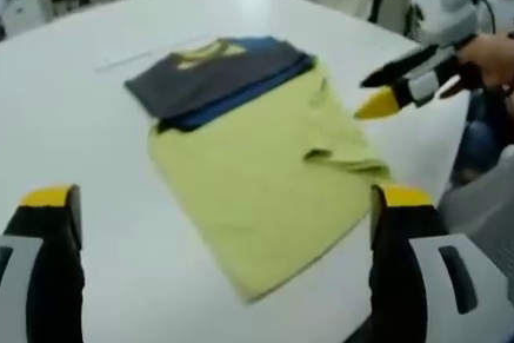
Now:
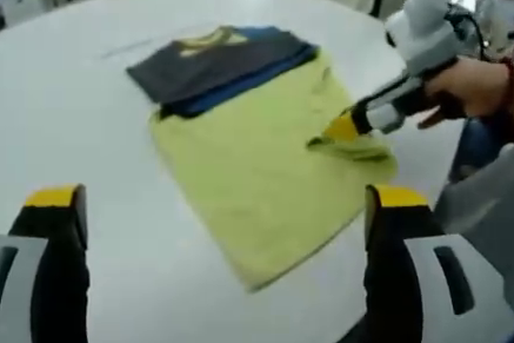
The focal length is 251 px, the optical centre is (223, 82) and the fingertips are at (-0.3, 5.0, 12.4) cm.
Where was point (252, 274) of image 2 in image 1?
[249, 286]
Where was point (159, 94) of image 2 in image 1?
[157, 108]
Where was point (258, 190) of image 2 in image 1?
[254, 203]
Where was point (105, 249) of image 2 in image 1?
[102, 259]
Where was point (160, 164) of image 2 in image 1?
[158, 178]
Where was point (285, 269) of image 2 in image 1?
[282, 280]
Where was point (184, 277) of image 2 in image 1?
[181, 288]
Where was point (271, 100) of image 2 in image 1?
[268, 113]
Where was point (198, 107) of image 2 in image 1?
[195, 121]
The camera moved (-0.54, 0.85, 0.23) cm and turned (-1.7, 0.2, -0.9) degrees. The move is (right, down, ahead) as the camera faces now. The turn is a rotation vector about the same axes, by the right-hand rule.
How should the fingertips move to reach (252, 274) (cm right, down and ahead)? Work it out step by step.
Match in image 1: (249, 286)
Lens distortion: too large to triangulate
Estimated depth ≈ 16.1 cm
Right of the camera ≈ 2.4 cm
Down from the camera ≈ 15.9 cm
From the fingertips = (right, down, depth) − fingertips = (2.4, 15.9, 16.1) − (-0.3, 5.0, 12.4) = (2.7, 10.9, 3.7) cm
Between the fingers? no
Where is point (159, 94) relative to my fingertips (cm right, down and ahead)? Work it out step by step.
Match in image 1: (157, 108)
Lens distortion: small
With the camera's turn undone = (157, 108) rotated by (1.7, -0.2, 0.9) degrees = (156, 99)
Disparity in y = 99 − 94 = 5 px, too small to triangulate
Estimated depth ≈ 35.3 cm
Right of the camera ≈ -9.3 cm
Down from the camera ≈ 1.8 cm
From the fingertips = (right, down, depth) − fingertips = (-9.3, 1.8, 35.3) − (-0.3, 5.0, 12.4) = (-9.0, -3.2, 22.9) cm
Between the fingers? no
